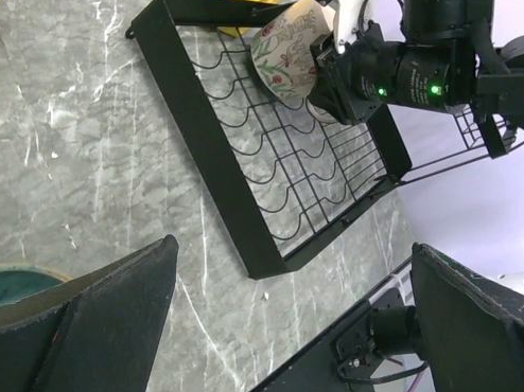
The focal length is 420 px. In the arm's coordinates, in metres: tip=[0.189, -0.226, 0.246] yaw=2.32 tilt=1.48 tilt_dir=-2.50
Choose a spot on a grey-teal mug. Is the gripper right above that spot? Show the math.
Grey-teal mug: at (3, 283)
Going straight down, the gripper lands at: (35, 336)
Gap right in the picture ≈ -0.045 m
Gap up in the picture ≈ 0.009 m
Picture right, in the arm's axes = (cos(yaw), sin(yaw)) = (cos(2.32), sin(2.32)) = (-0.681, 0.732)
Picture up, in the arm's axes = (-sin(yaw), cos(yaw)) = (-0.732, -0.681)
Move = gap right * picture right + gap up * picture up = -0.045 * (-0.681, 0.732) + 0.009 * (-0.732, -0.681) = (0.024, -0.039) m
Target = tip + move = (0.189, -0.226) + (0.024, -0.039) = (0.213, -0.265) m
Distance to move = sqrt(0.024^2 + (-0.039)^2) = 0.046 m
Lined up (within 0.02 m)? 0.046 >= 0.02, so no
